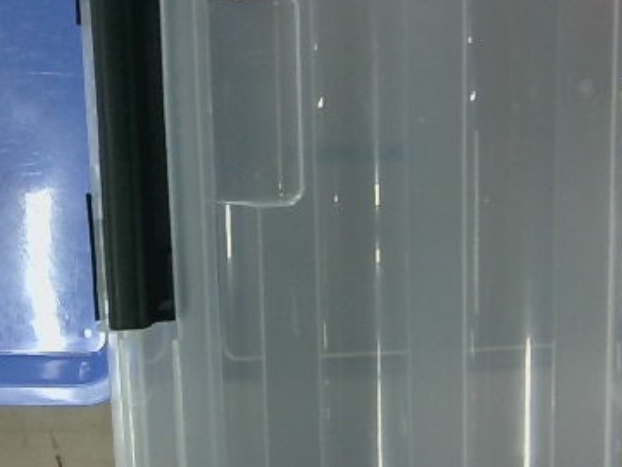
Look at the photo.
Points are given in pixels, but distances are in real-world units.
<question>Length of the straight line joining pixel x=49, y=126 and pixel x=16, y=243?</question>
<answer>approximately 76 mm</answer>
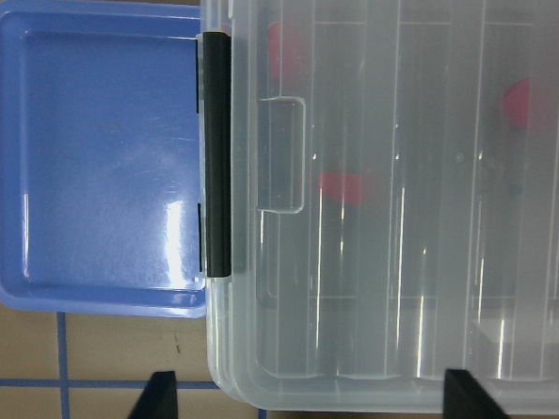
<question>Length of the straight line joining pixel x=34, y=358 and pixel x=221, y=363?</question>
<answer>approximately 314 mm</answer>
